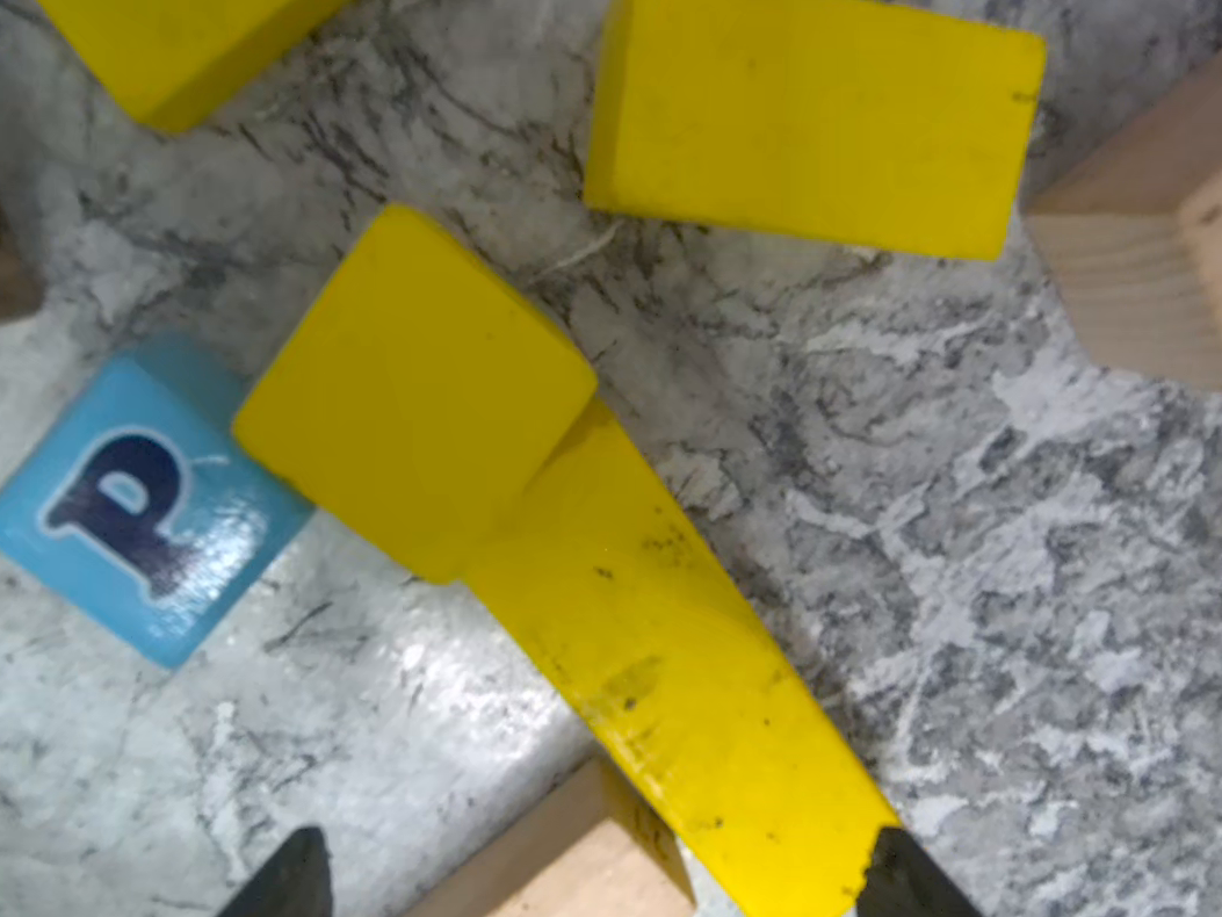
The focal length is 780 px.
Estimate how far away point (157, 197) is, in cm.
10.1
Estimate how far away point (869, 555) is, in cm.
13.0
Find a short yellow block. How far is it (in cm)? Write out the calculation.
Position in the image: (410, 389)
Endpoints: (336, 515), (510, 287)
Size in pixels = √((510 − 336)² + (515 − 287)²) = 287 px
Physical size ≈ 3.0 cm
Distance = focal length × physical size ÷ size in pixels = 780 × 3.0 ÷ 287 = 8.2 cm
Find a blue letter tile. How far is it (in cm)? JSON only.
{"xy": [147, 499], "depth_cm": 9.2}
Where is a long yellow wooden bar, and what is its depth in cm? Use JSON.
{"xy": [653, 680], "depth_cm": 11.4}
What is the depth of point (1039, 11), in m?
0.113
